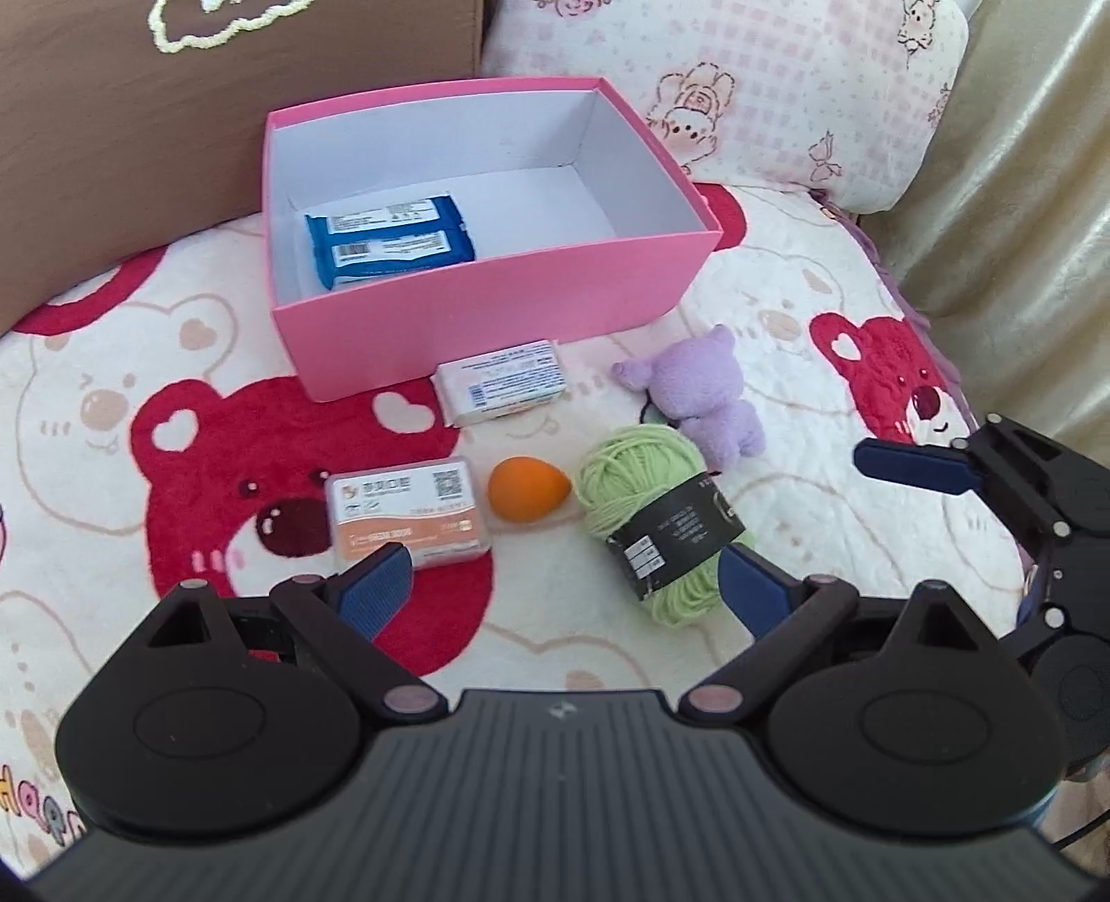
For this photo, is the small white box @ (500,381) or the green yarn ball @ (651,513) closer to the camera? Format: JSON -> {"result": "green yarn ball"}
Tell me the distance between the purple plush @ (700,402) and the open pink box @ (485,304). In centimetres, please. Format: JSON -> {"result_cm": 16.3}
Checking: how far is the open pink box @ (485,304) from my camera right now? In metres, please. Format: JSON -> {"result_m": 0.303}
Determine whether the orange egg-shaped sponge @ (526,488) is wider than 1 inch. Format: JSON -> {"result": true}
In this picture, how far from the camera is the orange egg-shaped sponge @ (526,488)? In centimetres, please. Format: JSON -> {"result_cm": 30.8}
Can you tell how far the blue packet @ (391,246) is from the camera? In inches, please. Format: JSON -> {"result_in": 14.6}
